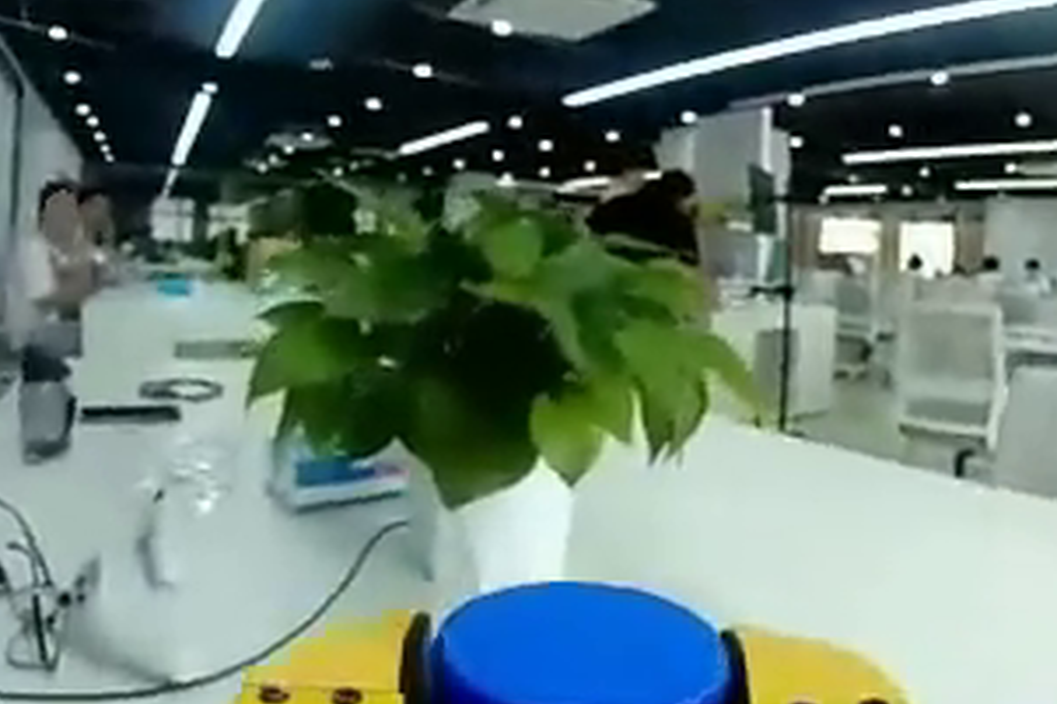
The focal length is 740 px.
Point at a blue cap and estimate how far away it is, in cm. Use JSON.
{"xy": [575, 691], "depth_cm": 7.6}
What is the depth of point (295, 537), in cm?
63.4
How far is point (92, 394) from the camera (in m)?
1.08
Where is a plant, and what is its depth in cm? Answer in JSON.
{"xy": [491, 341], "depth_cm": 46.8}
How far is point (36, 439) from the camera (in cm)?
71.2
